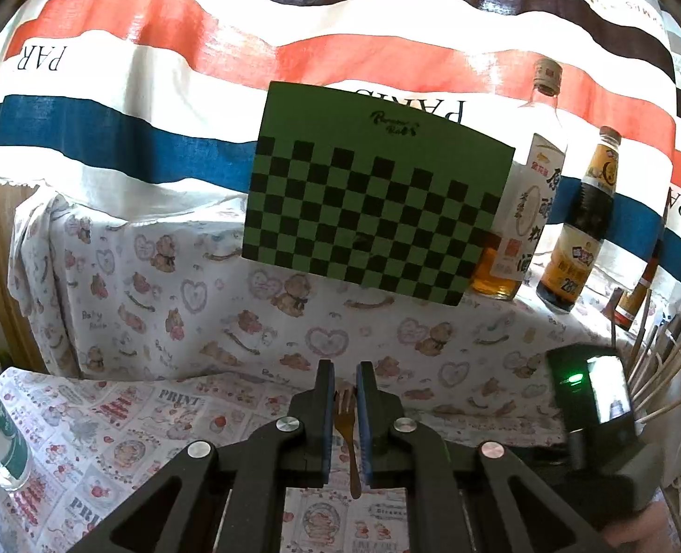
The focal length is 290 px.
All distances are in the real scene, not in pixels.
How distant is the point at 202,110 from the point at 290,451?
273 millimetres

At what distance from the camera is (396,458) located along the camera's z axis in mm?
63

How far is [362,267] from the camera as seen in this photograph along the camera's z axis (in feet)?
0.68

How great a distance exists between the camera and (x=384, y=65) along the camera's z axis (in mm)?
232

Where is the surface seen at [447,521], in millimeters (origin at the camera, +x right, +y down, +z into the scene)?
(21, 47, 37)

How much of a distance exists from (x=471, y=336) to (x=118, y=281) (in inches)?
14.66

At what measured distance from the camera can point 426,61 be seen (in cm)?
23.2

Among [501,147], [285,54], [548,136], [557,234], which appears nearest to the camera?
[501,147]

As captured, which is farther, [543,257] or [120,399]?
[543,257]

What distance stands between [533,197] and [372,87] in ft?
0.65

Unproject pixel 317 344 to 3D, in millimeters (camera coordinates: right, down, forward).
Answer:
(-21, 60, 250)

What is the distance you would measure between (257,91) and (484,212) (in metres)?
0.23

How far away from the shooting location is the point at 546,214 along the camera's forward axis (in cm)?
22.1

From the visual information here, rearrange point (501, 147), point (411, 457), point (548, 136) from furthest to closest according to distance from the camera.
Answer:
point (548, 136) > point (501, 147) > point (411, 457)

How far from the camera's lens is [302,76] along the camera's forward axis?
225 mm

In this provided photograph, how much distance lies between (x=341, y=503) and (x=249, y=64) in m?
0.40

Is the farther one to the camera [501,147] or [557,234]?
[557,234]

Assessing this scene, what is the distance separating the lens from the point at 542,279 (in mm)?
302

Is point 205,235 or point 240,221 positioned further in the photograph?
point 240,221

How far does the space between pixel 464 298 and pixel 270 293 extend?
0.17 m

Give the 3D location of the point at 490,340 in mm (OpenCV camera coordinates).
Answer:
(148, 62, 251)

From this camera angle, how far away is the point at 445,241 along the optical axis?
0.19m

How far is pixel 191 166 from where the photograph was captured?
239 mm
